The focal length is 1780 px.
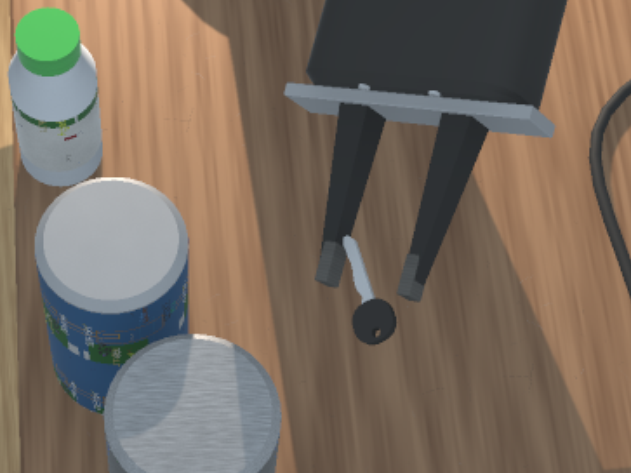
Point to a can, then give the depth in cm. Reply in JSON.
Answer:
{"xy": [110, 280], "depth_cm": 74.5}

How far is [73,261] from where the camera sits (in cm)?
74.9

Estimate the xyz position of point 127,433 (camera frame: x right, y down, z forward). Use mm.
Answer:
(-77, 81, 726)

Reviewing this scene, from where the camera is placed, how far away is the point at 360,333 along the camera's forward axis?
2.435ft

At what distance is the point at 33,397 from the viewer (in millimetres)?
849

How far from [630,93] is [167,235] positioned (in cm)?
30.6

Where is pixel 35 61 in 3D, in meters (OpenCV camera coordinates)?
(-0.129, -0.081, 0.817)

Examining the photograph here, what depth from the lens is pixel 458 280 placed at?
89.4cm

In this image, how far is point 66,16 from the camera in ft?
2.715

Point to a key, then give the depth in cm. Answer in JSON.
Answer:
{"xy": [371, 308], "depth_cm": 74.3}

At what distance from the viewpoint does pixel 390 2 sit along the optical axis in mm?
757

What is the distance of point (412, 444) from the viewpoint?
851 millimetres

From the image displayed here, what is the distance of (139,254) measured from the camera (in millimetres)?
752

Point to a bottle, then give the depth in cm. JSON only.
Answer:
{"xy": [54, 99], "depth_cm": 83.7}

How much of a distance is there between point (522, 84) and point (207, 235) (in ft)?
0.738
